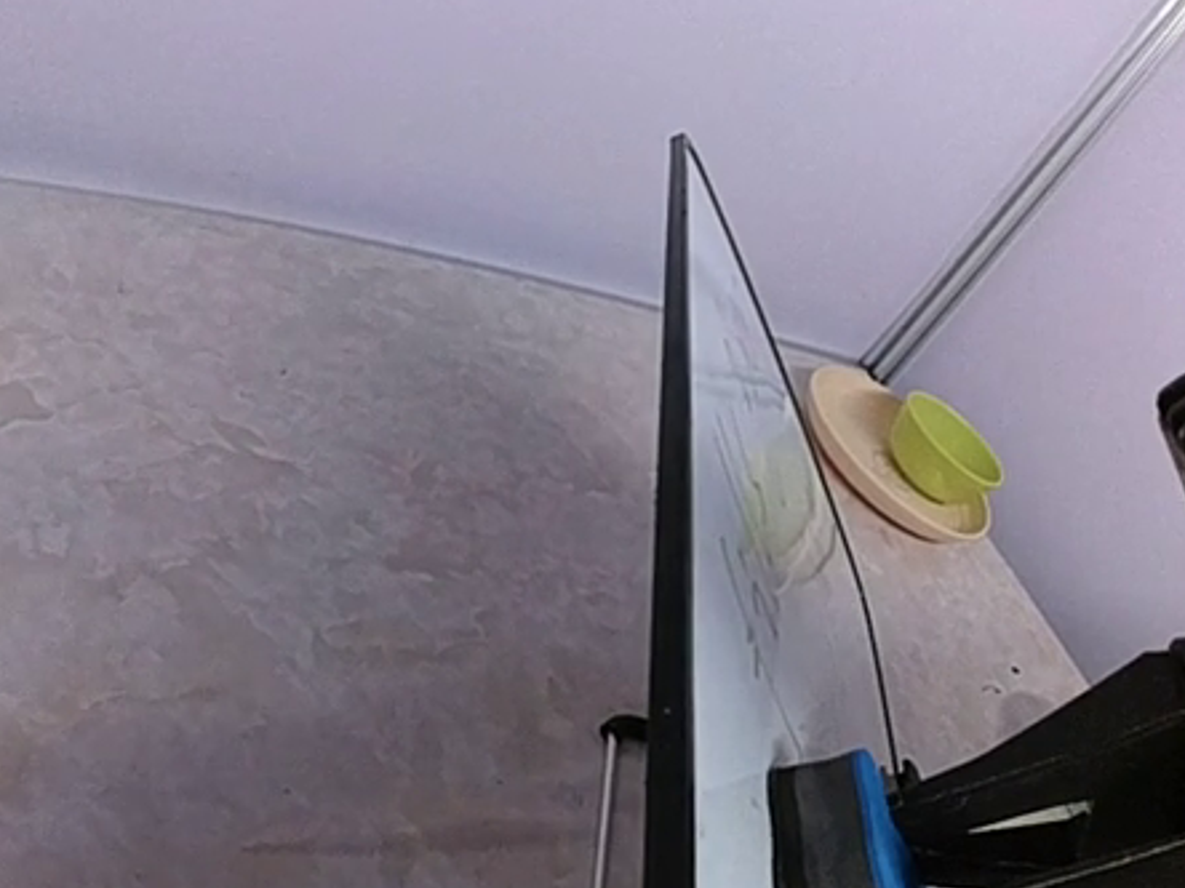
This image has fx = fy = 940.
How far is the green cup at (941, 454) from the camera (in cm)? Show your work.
Real span ≈ 9.4 cm
Opposite edges: (901, 414), (980, 494)
Apparent span = sqrt((980 - 901)^2 + (494 - 414)^2) = 112 px
Depth = focal length * real span / apparent span = 940 * 9.4 / 112 = 78.9 cm
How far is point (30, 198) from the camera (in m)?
0.44
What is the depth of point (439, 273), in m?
0.62
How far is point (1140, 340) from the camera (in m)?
0.79
